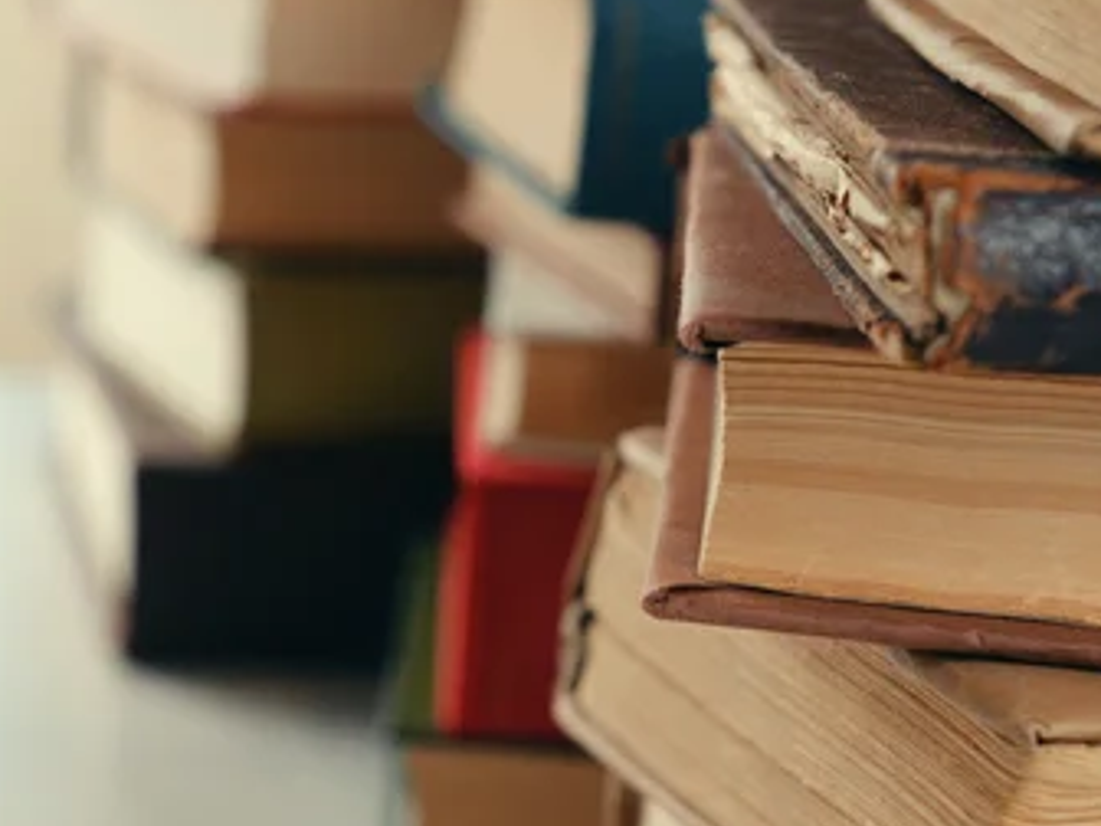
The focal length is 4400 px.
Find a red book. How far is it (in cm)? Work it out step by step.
Location: (502, 581)
Opposite edges: (483, 339), (499, 735)
Span in the image = √((499 - 483)² + (735 - 339)²) = 396 px
Actual span ≈ 8.0 cm
Distance from the camera = focal length · actual span / span in the image = 4400 · 8.0 / 396 = 88.9 cm
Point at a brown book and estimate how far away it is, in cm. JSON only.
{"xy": [247, 1], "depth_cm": 101.5}
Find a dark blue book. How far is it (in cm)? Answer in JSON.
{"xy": [581, 70], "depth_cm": 84.5}
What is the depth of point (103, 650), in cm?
105.2
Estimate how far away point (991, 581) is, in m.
0.683
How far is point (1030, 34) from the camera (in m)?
0.680
